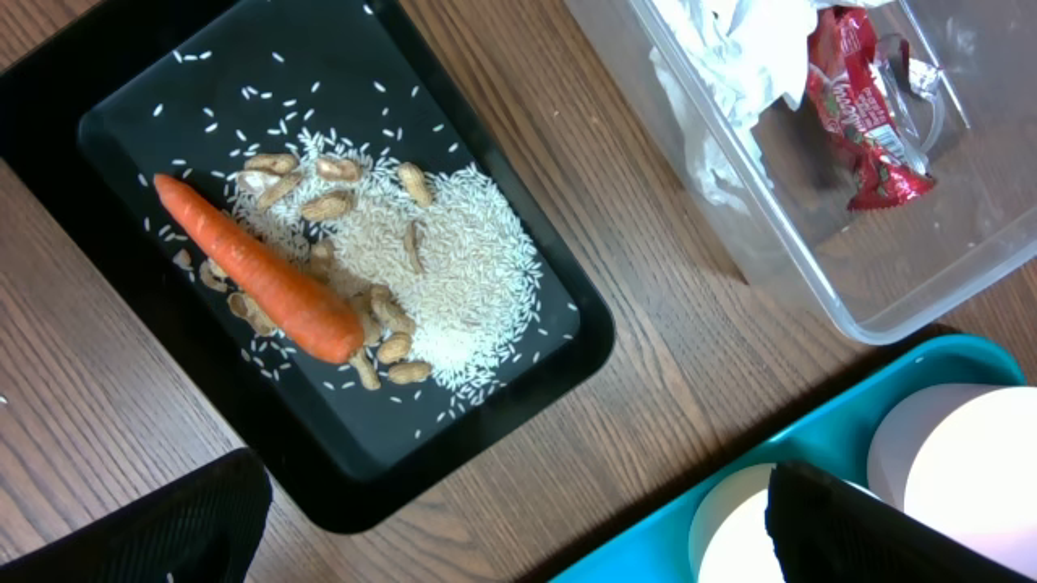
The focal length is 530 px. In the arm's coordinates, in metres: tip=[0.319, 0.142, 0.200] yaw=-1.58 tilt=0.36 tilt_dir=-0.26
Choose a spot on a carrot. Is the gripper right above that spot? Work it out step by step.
Carrot: at (318, 321)
Where the gripper would land: (484, 314)
Error right in the picture ≈ -0.083 m
Error up in the picture ≈ 0.001 m
Picture right, in the arm's axes = (cos(yaw), sin(yaw)) = (cos(-1.58), sin(-1.58)) = (-0.009, -1.000)
Picture up, in the arm's axes = (-sin(yaw), cos(yaw)) = (1.000, -0.009)
Move = error right × picture right + error up × picture up = -0.083 × (-0.009, -1.000) + 0.001 × (1.000, -0.009) = (0.002, 0.083) m
New position = tip + move = (0.319, 0.142) + (0.002, 0.083) = (0.321, 0.225) m
Distance to move = √(0.002² + 0.083²) = 0.083 m
Lined up (within 0.02 m)? 0.083 ≥ 0.02, so no
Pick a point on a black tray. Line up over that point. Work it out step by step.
Black tray: at (347, 485)
Where the gripper would land: (484, 314)
Error right in the picture ≈ -0.079 m
Error up in the picture ≈ -0.099 m
Picture right, in the arm's axes = (cos(yaw), sin(yaw)) = (cos(-1.58), sin(-1.58)) = (-0.009, -1.000)
Picture up, in the arm's axes = (-sin(yaw), cos(yaw)) = (1.000, -0.009)
Move = error right × picture right + error up × picture up = -0.079 × (-0.009, -1.000) + (-0.099) × (1.000, -0.009) = (-0.098, 0.080) m
New position = tip + move = (0.319, 0.142) + (-0.098, 0.080) = (0.221, 0.222) m
Distance to move = √((-0.098)² + 0.080²) = 0.127 m
Already lined up (within 0.02 m)? 0.127 ≥ 0.02, so no
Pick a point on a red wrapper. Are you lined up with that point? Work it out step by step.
Red wrapper: at (844, 89)
Where the gripper would land: (484, 314)
Error right in the picture ≈ 0.175 m
Error up in the picture ≈ 0.118 m
Picture right, in the arm's axes = (cos(yaw), sin(yaw)) = (cos(-1.58), sin(-1.58)) = (-0.009, -1.000)
Picture up, in the arm's axes = (-sin(yaw), cos(yaw)) = (1.000, -0.009)
Move = error right × picture right + error up × picture up = 0.175 × (-0.009, -1.000) + 0.118 × (1.000, -0.009) = (0.116, -0.176) m
New position = tip + move = (0.319, 0.142) + (0.116, -0.176) = (0.435, -0.034) m
Distance to move = √(0.116² + (-0.176)²) = 0.211 m
Lined up (within 0.02 m)? 0.211 ≥ 0.02, so no
